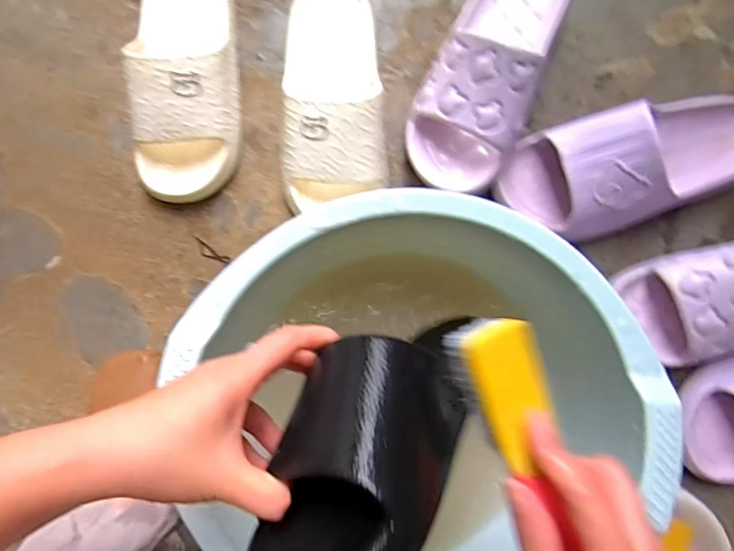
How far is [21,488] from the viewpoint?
19.3 centimetres

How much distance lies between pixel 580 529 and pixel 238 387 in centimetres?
18.2

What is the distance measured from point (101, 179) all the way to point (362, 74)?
0.962 ft

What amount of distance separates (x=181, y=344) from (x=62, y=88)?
0.358 m

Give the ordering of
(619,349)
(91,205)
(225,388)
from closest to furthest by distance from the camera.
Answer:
(225,388) → (619,349) → (91,205)

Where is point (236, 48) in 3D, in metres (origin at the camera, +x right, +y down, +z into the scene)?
(-0.141, -0.237, 0.525)

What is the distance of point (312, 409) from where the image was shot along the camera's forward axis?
10.35 inches

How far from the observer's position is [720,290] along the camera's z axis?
46.7cm

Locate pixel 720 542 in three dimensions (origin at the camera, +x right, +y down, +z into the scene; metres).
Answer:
(0.315, 0.243, 0.453)

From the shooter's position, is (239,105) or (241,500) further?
(239,105)

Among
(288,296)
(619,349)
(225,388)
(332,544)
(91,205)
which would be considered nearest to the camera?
(332,544)

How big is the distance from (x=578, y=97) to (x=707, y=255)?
19.8cm

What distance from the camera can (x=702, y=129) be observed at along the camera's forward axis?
529 mm

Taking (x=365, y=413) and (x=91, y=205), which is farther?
(x=91, y=205)

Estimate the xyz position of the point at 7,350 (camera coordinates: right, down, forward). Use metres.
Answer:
(-0.392, 0.082, 0.488)

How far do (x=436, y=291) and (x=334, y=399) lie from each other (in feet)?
0.788

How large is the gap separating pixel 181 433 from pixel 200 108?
34.0cm

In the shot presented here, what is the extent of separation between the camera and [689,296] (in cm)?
48.0

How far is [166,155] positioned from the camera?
0.476m

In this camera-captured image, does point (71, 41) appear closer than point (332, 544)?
No

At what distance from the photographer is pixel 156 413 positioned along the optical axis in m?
0.224

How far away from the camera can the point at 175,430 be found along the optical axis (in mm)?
223

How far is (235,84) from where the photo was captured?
1.647 feet
